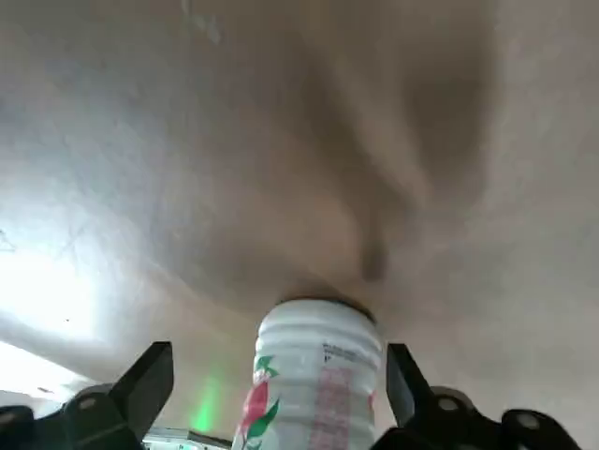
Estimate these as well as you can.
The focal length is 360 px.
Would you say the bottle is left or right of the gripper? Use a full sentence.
Horizontally, the bottle is offset from the gripper to the right.
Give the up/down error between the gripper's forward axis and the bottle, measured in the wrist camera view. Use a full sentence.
In the gripper frame, the vertical correction needed to align with the bottle is 3 millimetres down.
